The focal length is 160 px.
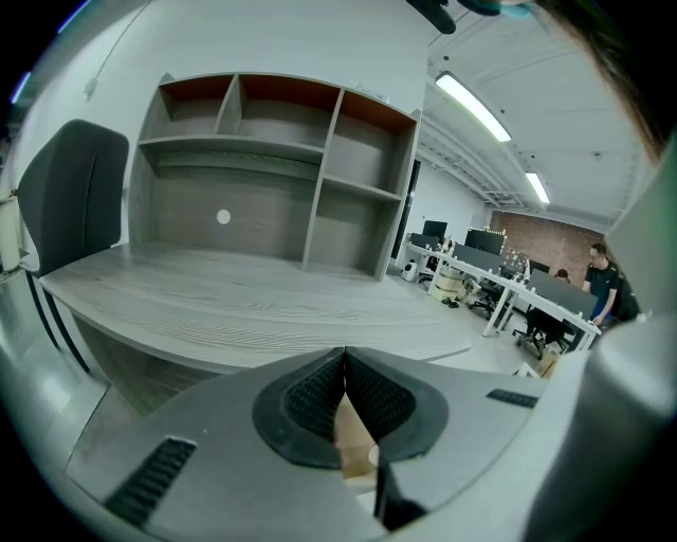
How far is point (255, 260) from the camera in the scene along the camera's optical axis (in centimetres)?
45.8

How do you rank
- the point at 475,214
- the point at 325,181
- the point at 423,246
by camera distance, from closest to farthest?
the point at 325,181 < the point at 423,246 < the point at 475,214

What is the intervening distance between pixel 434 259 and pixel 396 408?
140.37 inches

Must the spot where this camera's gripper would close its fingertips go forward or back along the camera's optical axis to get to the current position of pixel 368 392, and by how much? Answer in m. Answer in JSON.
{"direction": "back", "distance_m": 0.035}

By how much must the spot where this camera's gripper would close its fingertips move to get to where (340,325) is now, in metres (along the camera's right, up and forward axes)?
(-0.007, -0.039, 0.144)

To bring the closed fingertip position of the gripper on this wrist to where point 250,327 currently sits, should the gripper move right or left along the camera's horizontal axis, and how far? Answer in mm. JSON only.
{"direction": "left", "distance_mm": 132}

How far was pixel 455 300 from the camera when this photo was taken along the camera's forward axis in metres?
2.503

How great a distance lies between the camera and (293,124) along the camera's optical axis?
15.97 inches

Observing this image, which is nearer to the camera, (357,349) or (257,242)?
(357,349)

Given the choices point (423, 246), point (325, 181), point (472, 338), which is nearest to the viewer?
point (325, 181)

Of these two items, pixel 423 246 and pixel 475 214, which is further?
pixel 475 214

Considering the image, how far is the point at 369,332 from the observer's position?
249 millimetres

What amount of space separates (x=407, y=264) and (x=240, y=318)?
11.169ft

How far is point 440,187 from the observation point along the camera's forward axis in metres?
3.059

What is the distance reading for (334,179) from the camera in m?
0.389

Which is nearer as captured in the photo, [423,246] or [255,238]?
[255,238]

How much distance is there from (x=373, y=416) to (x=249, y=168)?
2.027 ft

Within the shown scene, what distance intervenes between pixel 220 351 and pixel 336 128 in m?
0.655

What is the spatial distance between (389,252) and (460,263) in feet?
7.144

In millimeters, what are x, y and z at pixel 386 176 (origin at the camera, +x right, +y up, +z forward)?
(172, 340, 524)

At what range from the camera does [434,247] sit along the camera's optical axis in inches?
102.64

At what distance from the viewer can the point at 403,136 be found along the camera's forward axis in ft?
1.441

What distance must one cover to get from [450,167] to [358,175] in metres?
3.727

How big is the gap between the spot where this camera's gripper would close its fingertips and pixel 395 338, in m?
0.172

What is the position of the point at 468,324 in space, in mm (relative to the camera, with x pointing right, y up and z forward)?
(1732, -747, 1754)

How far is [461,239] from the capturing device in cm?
357.2

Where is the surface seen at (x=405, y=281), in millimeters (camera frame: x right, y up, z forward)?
(1359, -245, 3145)
